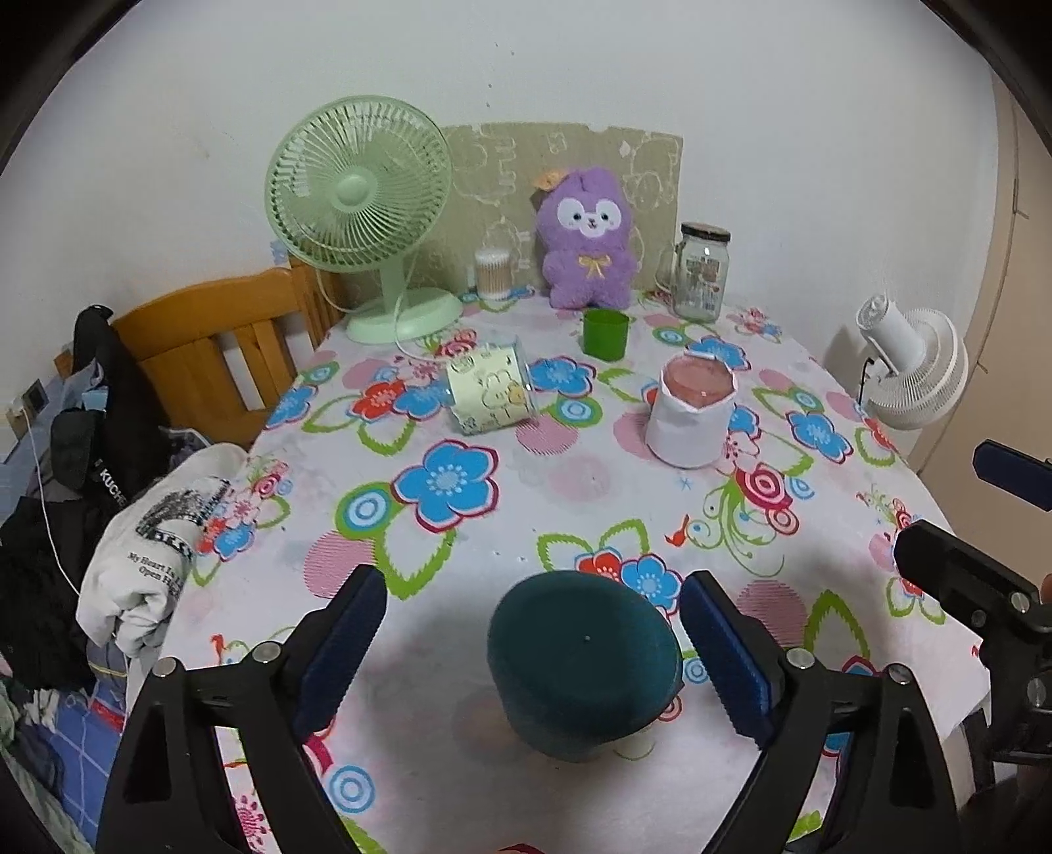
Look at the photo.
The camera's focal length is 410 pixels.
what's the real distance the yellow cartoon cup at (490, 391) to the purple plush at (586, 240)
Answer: around 12.8 inches
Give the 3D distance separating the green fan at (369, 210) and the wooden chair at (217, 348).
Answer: around 20.4 inches
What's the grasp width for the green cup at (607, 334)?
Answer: around 2.0 inches
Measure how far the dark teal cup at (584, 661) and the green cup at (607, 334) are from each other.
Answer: around 14.8 inches
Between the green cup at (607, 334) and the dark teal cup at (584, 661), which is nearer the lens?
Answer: the dark teal cup
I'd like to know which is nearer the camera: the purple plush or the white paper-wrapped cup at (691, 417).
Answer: the white paper-wrapped cup
